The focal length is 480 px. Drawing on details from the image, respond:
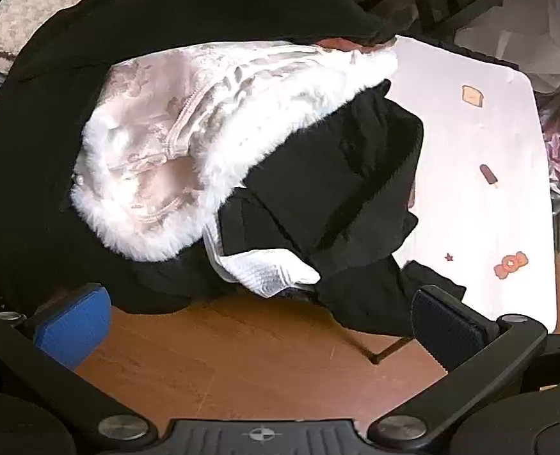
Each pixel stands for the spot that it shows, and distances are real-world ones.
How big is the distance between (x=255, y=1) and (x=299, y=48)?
2.95 inches

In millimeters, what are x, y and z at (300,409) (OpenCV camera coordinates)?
(44, 371, 918)

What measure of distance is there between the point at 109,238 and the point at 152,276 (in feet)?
0.21

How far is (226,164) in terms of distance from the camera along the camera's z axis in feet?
1.51

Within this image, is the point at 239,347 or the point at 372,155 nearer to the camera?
the point at 372,155

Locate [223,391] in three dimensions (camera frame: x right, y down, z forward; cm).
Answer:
(-11.1, 33.2, 91.7)

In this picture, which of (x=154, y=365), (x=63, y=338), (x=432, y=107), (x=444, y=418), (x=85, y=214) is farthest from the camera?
(x=154, y=365)

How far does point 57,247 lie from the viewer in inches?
20.15

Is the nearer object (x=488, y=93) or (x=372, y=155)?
(x=372, y=155)

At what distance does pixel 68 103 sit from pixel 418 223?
0.45 meters

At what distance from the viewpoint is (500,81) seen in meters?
0.75

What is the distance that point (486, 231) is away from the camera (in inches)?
23.75

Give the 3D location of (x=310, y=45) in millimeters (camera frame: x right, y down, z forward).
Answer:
(38, -213, 531)

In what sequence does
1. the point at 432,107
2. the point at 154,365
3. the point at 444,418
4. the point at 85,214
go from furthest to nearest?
the point at 154,365 > the point at 432,107 > the point at 85,214 > the point at 444,418

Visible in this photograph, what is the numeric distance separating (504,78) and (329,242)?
52.0 cm

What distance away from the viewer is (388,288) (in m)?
0.54

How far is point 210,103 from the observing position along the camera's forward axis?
1.546 feet

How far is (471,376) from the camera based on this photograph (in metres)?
0.08

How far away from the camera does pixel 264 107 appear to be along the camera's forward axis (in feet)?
1.52

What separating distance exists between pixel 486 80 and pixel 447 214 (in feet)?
1.00

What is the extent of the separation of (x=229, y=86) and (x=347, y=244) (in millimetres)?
207

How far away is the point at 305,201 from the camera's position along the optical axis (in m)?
0.52

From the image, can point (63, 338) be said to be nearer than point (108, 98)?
Yes
